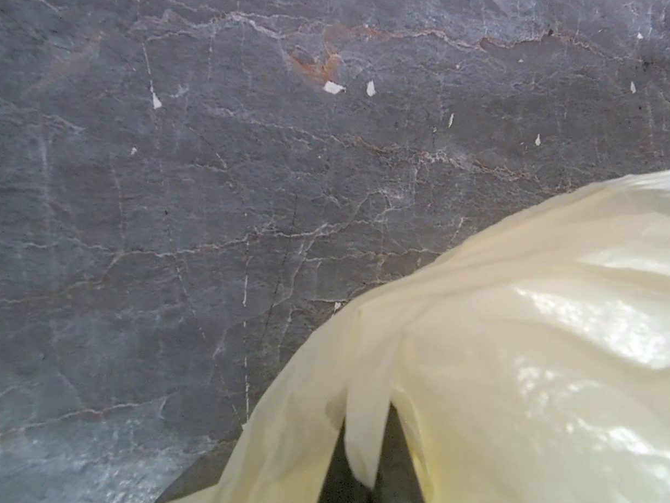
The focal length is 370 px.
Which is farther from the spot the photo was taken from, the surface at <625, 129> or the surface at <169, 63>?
surface at <625, 129>
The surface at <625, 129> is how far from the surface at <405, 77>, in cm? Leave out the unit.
10.4
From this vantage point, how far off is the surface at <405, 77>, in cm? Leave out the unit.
13.4
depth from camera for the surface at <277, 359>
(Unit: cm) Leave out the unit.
12.8
